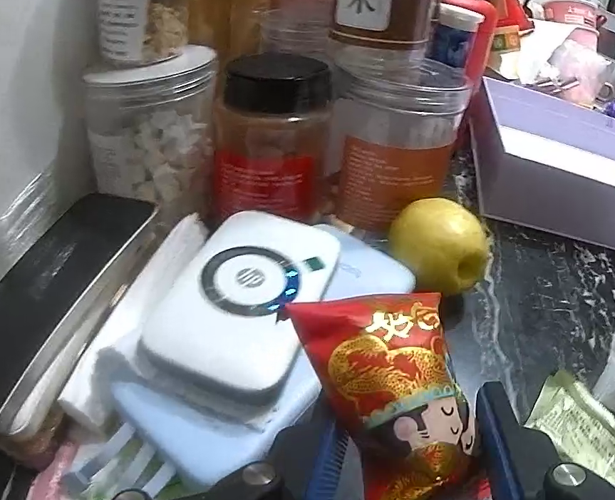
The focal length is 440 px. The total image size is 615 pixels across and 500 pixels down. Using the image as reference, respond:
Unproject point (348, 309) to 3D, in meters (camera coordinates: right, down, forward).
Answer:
(0.010, 0.014, 0.103)

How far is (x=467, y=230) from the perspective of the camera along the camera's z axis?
222 millimetres

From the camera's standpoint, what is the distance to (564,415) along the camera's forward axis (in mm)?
171

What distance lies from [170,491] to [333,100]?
0.210 m

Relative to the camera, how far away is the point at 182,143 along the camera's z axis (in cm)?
24.9

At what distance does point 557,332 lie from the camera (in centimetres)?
23.1

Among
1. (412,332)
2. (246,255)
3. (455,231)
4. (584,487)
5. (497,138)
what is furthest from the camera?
(497,138)

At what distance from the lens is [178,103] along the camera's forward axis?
0.235 metres

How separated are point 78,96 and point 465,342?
0.883 ft

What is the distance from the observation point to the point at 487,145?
0.344 m

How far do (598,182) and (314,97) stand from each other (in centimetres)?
22.0

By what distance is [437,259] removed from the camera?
220 millimetres

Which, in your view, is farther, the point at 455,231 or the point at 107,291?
the point at 455,231

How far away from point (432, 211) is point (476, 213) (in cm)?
11.6

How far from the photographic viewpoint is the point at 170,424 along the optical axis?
14.6 cm

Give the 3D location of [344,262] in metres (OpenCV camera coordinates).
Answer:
(0.019, 0.006, 0.224)

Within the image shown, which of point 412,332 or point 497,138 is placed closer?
point 412,332

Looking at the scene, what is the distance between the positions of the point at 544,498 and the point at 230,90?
0.737 ft

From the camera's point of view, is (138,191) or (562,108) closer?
(138,191)

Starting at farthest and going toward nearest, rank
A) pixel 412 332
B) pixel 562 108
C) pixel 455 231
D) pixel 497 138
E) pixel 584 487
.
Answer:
pixel 562 108 > pixel 497 138 > pixel 455 231 > pixel 412 332 > pixel 584 487

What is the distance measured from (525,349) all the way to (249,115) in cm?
19.9

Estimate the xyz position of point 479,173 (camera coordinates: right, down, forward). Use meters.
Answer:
(0.147, -0.068, 0.354)

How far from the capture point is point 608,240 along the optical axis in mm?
298
